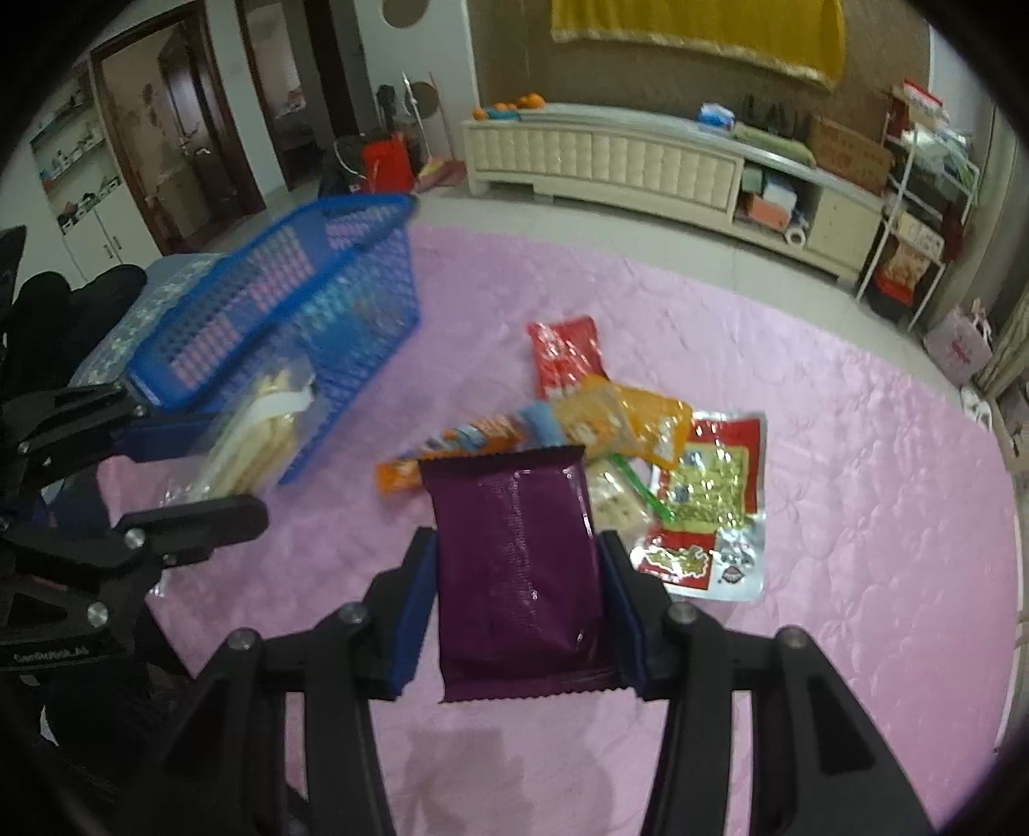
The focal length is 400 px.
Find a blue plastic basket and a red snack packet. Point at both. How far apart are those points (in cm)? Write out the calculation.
Blue plastic basket: at (323, 285), depth ≈ 23.4 cm
Red snack packet: at (566, 349), depth ≈ 33.0 cm
Gap across the image ≈ 17.8 cm
Depth gap = 33.0 - 23.4 = 9.6 cm
Straight-line distance = √(gap across the image² + depth gap²) = √(17.8² + 9.6²) = 20.2 cm
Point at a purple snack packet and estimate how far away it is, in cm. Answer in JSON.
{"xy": [519, 573], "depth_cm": 10.1}
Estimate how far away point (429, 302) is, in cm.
41.2
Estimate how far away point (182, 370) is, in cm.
24.6
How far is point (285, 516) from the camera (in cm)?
28.2
